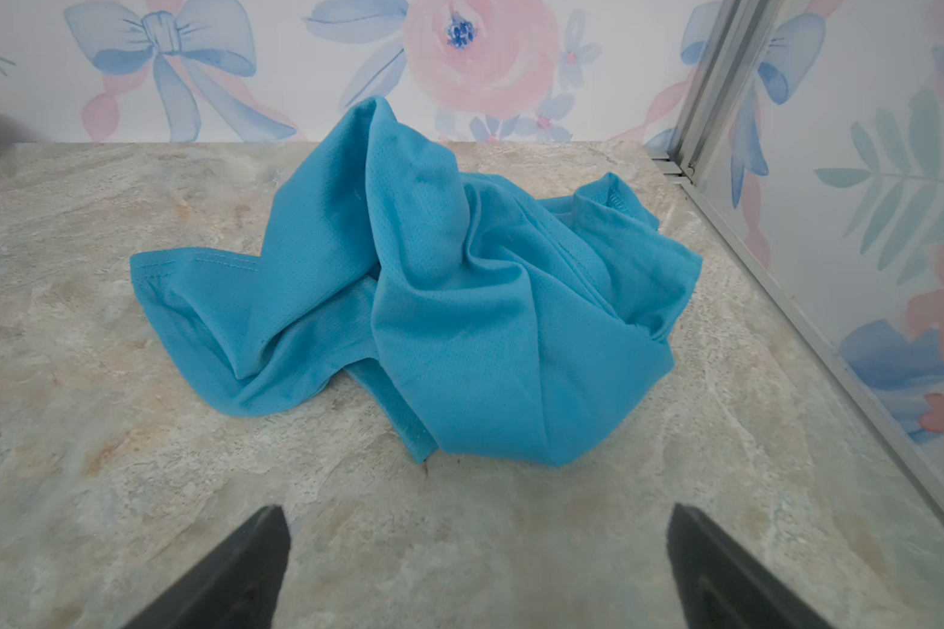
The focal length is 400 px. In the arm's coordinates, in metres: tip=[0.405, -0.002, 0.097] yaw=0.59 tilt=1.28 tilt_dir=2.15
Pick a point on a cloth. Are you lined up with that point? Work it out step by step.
Cloth: pixel (462, 300)
Where the gripper would land if lowered vertically: (460, 614)
Offset right in the picture: about -0.005 m
Offset up in the picture: about 0.081 m
Picture right, in the arm's axes = (cos(yaw), sin(yaw)) = (cos(0.59), sin(0.59)) = (0.831, 0.556)
Picture up, in the arm's axes = (-sin(yaw), cos(yaw)) = (-0.556, 0.831)
Move = offset right * picture right + offset up * picture up = -0.005 * (0.831, 0.556) + 0.081 * (-0.556, 0.831) = (-0.049, 0.065) m
New position = tip + move = (0.405, -0.002) + (-0.049, 0.065) = (0.356, 0.063) m
Length of the move = sqrt((-0.049)^2 + 0.065^2) = 0.081 m
Lined up (within 0.02 m)? 0.081 >= 0.02, so no
